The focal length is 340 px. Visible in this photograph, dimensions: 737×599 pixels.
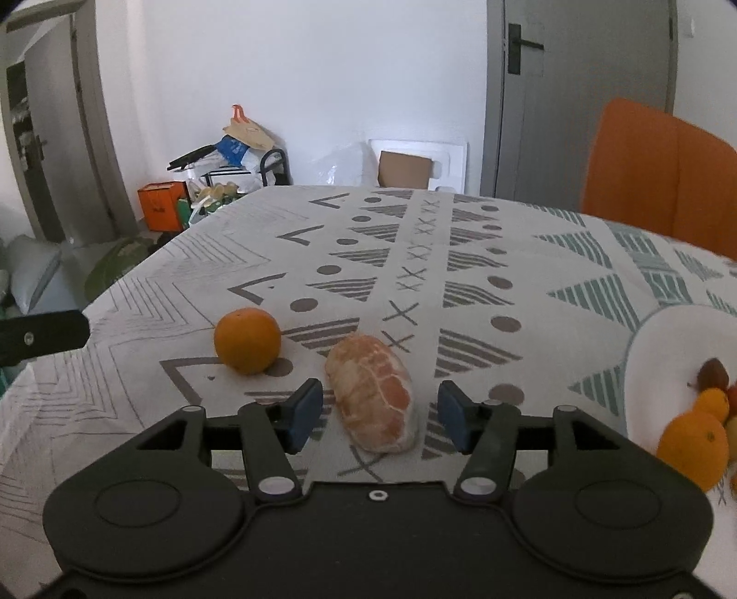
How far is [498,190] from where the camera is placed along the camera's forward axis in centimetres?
144.6

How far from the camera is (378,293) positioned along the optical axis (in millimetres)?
224

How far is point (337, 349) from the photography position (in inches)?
6.07

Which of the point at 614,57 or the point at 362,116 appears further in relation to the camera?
the point at 362,116

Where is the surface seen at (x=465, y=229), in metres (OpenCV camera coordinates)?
(0.077, -0.068, 0.299)

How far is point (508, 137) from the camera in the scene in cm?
128.7

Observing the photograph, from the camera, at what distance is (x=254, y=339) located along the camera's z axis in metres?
0.17

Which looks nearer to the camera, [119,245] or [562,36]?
[562,36]

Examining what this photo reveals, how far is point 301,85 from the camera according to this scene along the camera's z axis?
4.552 feet

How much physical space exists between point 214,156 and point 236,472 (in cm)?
188.0

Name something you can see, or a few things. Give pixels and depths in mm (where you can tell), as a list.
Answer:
- smaller orange fruit (712, 403)
- white plate (663, 341): 143 mm
- peeled citrus (372, 393): 129 mm
- whole orange (247, 340): 168 mm
- patterned tablecloth (460, 257): 260 mm

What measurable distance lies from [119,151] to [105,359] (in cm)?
253.4

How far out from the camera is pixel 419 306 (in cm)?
21.0

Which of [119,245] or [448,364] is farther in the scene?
[119,245]

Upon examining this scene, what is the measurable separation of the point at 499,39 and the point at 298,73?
3.052ft

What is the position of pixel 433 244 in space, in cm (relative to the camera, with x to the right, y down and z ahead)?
(4.4, -5.0, 27.9)

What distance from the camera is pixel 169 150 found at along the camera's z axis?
1.80 m

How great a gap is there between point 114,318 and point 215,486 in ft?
0.83
